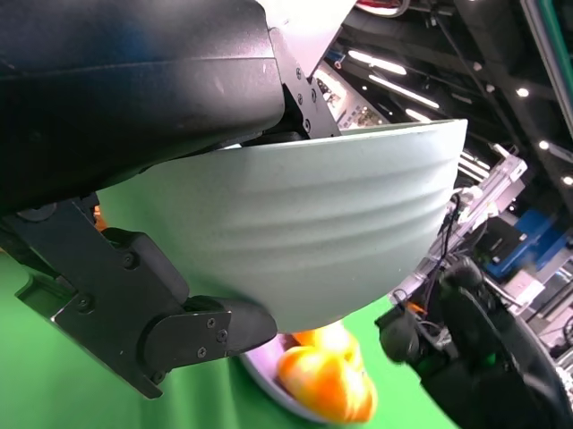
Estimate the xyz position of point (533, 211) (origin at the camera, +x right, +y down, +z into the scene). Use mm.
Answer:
(3953, -64, 5669)

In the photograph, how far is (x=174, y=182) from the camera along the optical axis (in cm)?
8.6

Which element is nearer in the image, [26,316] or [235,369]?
[26,316]

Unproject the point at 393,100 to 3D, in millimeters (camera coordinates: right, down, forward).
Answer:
(1685, -1917, 5807)

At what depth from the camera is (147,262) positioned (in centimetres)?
7.6

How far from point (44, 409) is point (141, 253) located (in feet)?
0.70

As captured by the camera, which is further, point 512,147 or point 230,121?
point 512,147

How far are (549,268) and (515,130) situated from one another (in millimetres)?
2289

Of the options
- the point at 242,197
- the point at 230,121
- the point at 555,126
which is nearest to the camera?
the point at 230,121

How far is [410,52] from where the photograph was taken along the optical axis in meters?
5.28

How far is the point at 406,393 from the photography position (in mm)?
504

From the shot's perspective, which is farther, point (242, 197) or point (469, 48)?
point (469, 48)

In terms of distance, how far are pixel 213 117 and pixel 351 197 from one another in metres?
0.04

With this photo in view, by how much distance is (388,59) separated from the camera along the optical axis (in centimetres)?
558.3

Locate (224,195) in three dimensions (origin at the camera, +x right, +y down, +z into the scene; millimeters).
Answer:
(-17, -5, 86)

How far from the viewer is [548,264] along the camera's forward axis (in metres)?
5.56

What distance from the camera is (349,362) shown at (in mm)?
352

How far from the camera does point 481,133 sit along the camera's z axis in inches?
227.73

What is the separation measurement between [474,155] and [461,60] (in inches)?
71.51

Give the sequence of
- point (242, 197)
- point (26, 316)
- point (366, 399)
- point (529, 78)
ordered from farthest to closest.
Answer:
1. point (529, 78)
2. point (366, 399)
3. point (26, 316)
4. point (242, 197)

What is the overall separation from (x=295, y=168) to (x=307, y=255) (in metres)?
0.03

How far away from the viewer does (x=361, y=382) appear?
0.33 metres

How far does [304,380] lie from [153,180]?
287 millimetres
